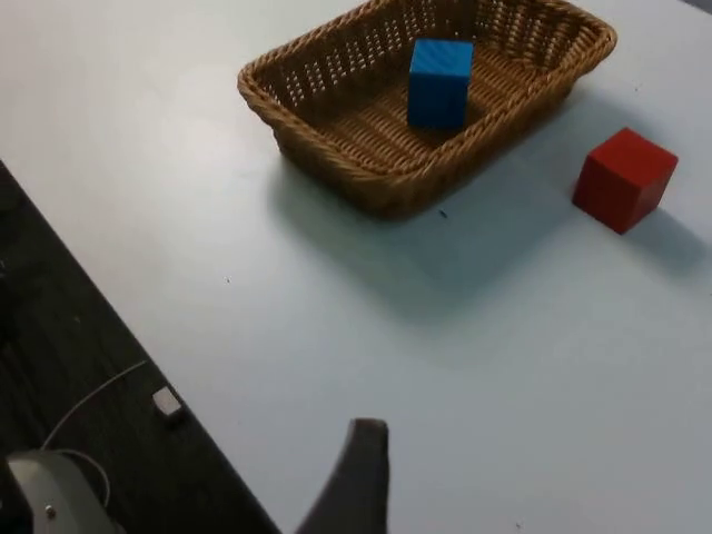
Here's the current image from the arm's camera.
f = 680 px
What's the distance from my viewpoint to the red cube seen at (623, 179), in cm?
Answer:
Approx. 50.4 cm.
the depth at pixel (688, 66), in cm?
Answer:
Approx. 67.9 cm.
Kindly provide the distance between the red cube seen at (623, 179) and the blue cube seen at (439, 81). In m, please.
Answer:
Approx. 0.168 m.
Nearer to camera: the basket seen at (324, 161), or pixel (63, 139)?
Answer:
The basket seen at (324, 161).
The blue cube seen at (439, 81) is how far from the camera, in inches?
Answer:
Approx. 22.2 in.
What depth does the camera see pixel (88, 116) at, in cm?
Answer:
Approx. 63.5 cm.
